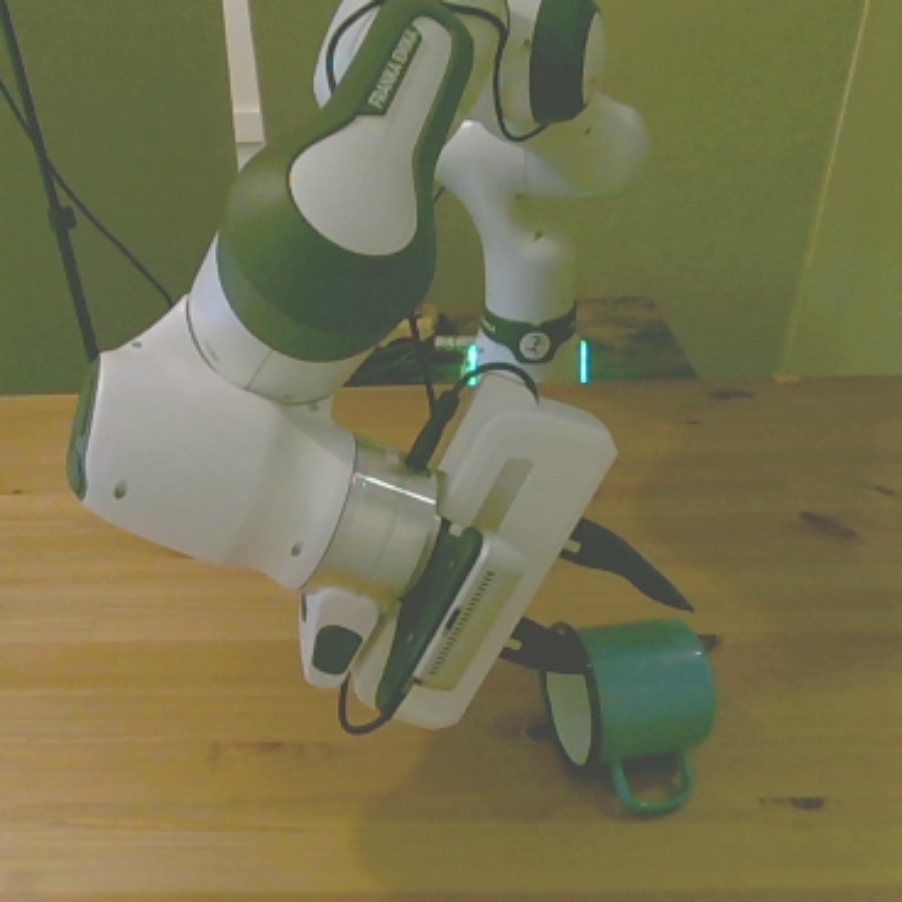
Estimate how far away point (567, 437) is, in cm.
47.5
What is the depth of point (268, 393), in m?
0.480
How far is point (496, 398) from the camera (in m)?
0.477
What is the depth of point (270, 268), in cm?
40.9
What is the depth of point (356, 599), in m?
0.473
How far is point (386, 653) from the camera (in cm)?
51.5
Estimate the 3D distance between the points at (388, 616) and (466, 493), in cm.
7.8
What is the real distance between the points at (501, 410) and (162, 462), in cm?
16.3
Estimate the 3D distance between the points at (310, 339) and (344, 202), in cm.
6.2
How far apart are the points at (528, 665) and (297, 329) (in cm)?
24.2
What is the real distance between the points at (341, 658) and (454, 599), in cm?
6.7
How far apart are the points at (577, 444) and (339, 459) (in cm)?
11.9
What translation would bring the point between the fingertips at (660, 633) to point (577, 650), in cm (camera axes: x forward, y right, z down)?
-1.0, -5.1, 0.8
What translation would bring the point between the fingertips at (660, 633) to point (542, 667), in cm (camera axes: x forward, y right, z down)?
-1.5, -7.1, 1.7
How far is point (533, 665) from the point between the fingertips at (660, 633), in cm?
8.0
